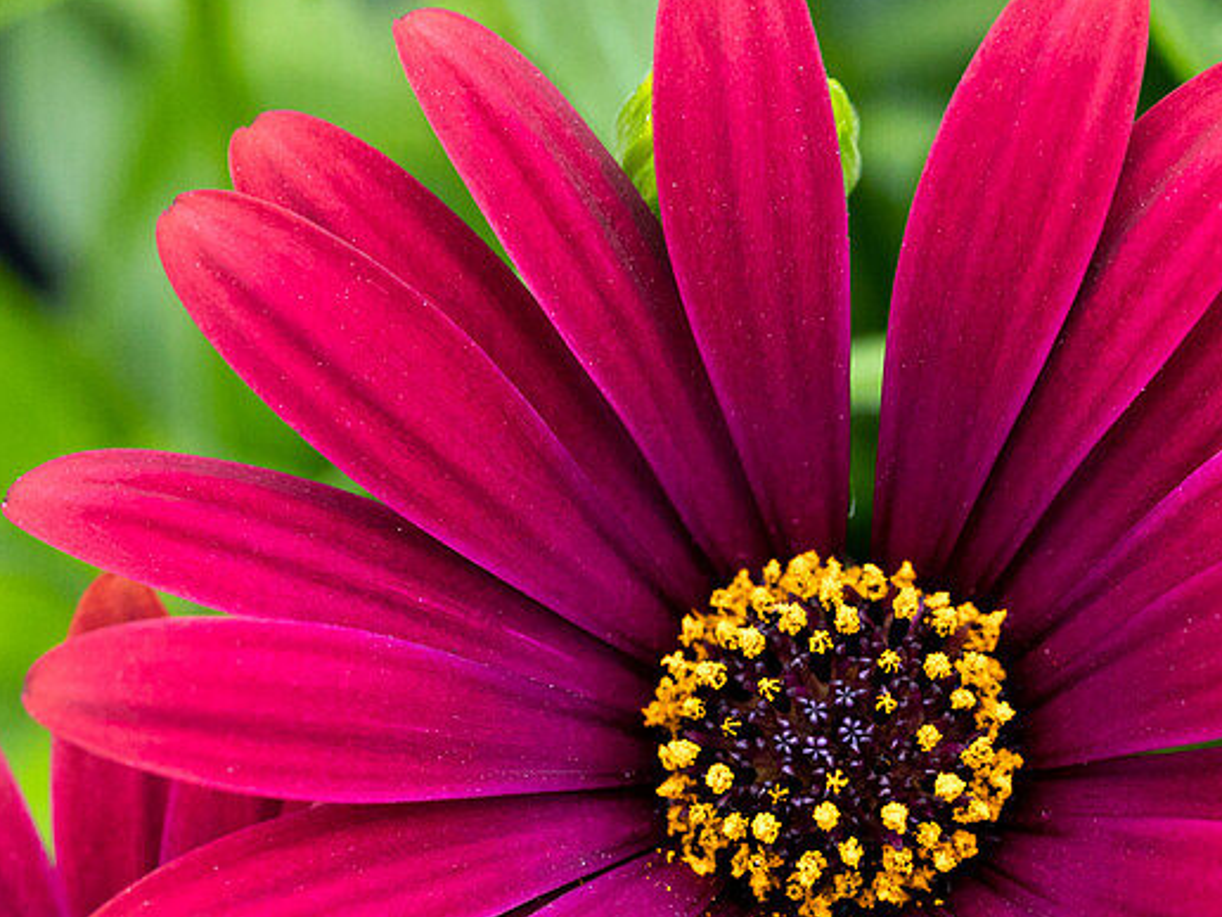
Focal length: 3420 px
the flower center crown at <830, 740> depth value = 5.7 inches.
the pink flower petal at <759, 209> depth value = 5.2 inches.
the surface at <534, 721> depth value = 5.4 inches.
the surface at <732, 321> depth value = 5.3 inches.
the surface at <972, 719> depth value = 5.6 inches.
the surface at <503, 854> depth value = 5.2 inches.
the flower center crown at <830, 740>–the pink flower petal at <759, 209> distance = 1.0 inches.
